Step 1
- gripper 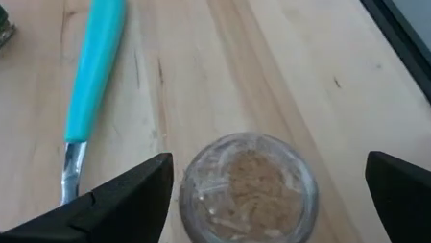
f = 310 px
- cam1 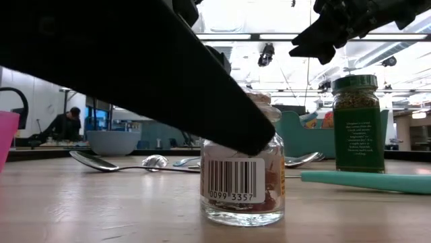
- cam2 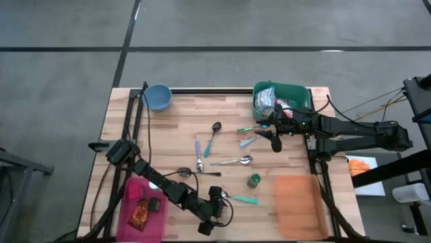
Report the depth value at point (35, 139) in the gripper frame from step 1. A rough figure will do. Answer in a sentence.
The camera sees point (35, 139) in the gripper frame from step 1 at a depth of 6 inches.
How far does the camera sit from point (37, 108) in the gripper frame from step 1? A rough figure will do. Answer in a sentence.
The range from the camera to point (37, 108) in the gripper frame from step 1 is 6 inches.
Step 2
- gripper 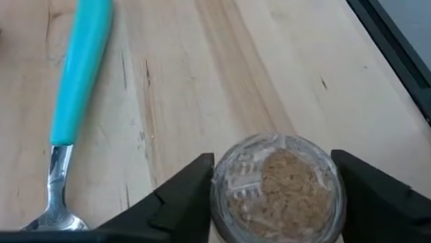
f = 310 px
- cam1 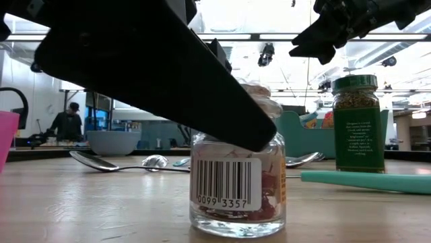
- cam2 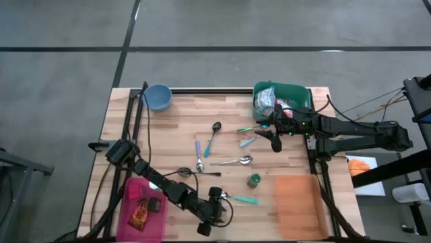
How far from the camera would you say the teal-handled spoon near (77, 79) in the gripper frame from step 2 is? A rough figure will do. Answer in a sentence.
In camera coordinates, the teal-handled spoon near (77, 79) in the gripper frame from step 2 has a depth of 6 inches.
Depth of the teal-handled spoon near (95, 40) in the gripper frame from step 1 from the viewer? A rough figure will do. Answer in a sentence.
Looking through the camera, the teal-handled spoon near (95, 40) in the gripper frame from step 1 is about 7 inches away.
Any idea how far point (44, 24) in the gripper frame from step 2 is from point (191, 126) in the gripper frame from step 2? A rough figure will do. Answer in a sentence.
distance from point (44, 24) in the gripper frame from step 2 to point (191, 126) in the gripper frame from step 2 is roughly 5 inches
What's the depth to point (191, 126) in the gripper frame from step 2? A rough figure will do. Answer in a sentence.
The distance between the lens and point (191, 126) in the gripper frame from step 2 is 6 inches.
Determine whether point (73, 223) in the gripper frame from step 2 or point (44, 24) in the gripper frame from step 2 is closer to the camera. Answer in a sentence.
Weighing point (73, 223) in the gripper frame from step 2 against point (44, 24) in the gripper frame from step 2 for camera distance, the nearer is point (73, 223) in the gripper frame from step 2.
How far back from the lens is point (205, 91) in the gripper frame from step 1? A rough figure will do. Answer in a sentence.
As far as I can tell, point (205, 91) in the gripper frame from step 1 is 6 inches from the camera.
